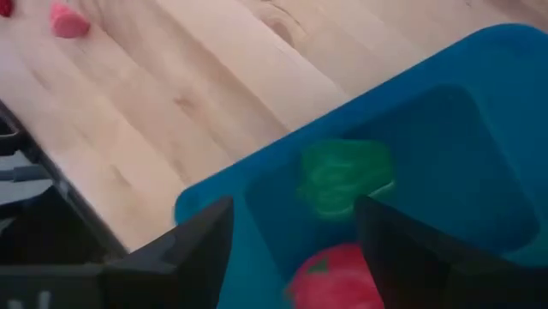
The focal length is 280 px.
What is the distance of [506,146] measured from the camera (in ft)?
0.512

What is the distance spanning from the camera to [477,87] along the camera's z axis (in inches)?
6.18

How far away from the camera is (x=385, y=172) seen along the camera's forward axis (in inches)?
6.57

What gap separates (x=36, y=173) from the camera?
29.6 centimetres

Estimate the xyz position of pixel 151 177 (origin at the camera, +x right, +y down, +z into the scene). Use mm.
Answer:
(-111, 20, 253)

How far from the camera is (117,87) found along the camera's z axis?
24.9cm

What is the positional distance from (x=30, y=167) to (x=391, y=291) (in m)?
0.365

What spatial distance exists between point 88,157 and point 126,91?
84 mm

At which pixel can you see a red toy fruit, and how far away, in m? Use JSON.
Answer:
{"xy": [338, 279], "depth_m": 0.159}

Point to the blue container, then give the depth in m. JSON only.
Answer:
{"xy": [462, 129], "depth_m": 0.162}

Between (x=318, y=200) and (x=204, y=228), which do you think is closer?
(x=204, y=228)

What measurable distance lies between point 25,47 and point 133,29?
146 millimetres

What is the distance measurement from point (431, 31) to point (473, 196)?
0.103 metres

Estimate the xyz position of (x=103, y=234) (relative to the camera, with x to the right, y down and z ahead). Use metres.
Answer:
(-0.173, 0.081, 0.281)

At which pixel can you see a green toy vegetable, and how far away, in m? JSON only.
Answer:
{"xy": [342, 176], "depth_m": 0.164}

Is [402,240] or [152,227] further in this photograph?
[152,227]

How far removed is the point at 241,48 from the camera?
0.204 m

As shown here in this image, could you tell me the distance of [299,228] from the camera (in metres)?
0.203

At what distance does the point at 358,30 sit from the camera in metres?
0.176

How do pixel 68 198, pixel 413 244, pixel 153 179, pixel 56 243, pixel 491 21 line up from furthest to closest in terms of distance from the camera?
1. pixel 56 243
2. pixel 68 198
3. pixel 153 179
4. pixel 491 21
5. pixel 413 244
